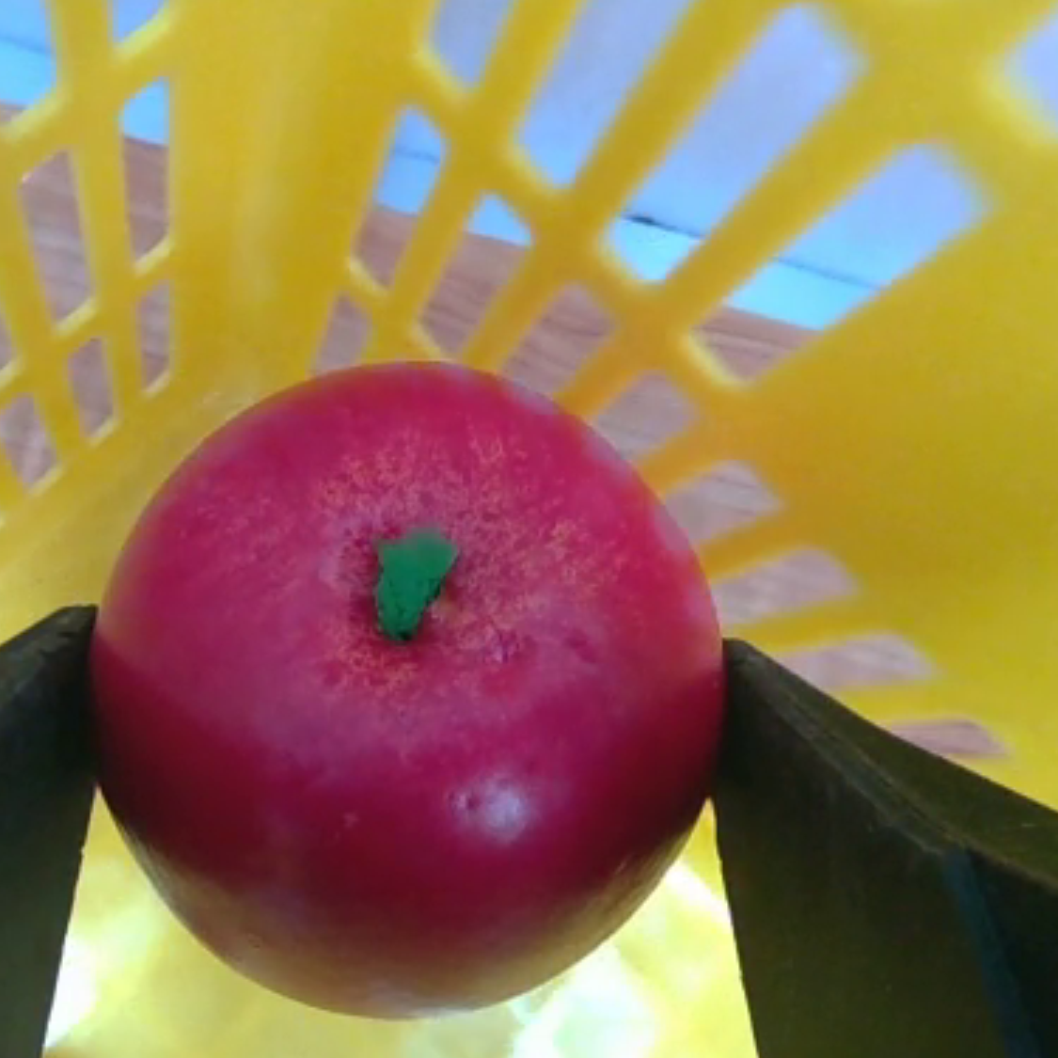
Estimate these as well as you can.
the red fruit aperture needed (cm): 7
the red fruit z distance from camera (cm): 11
